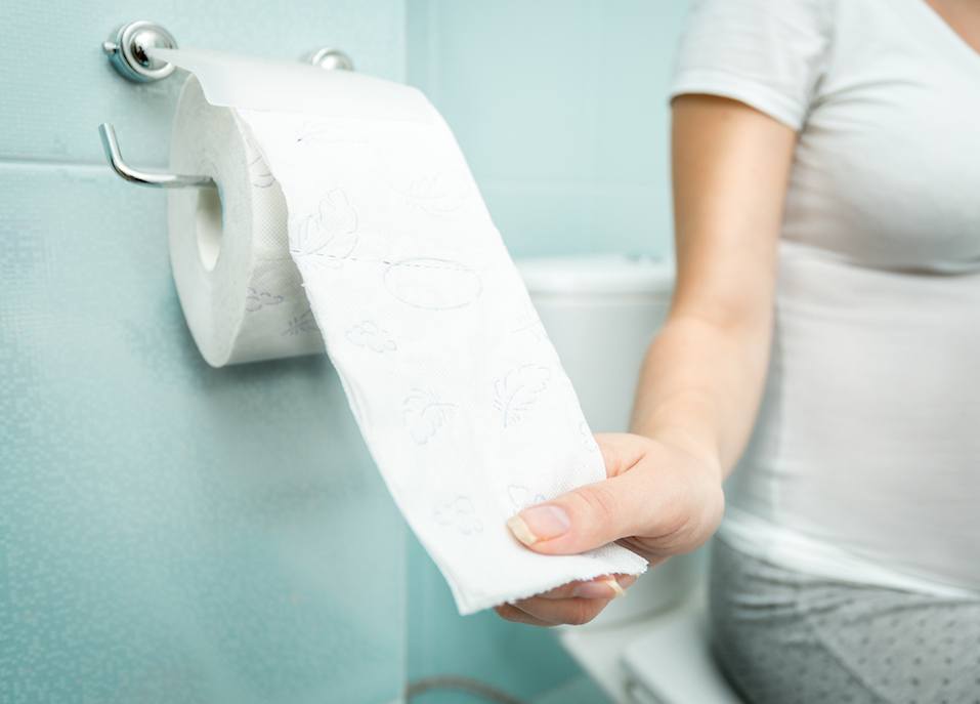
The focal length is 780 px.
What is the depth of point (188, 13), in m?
0.496
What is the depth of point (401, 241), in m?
0.423
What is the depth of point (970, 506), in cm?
61.2
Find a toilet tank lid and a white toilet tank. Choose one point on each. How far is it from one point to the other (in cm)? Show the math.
Toilet tank lid: pixel (597, 275), depth ≈ 76.5 cm
White toilet tank: pixel (609, 366), depth ≈ 79.0 cm
Offset in the image plane ≈ 9.1 cm
Depth offset = 79.0 - 76.5 = 2.5 cm
Total distance = √(offset in the image plane² + depth offset²) = √(9.1² + 2.5²) = 9.4 cm
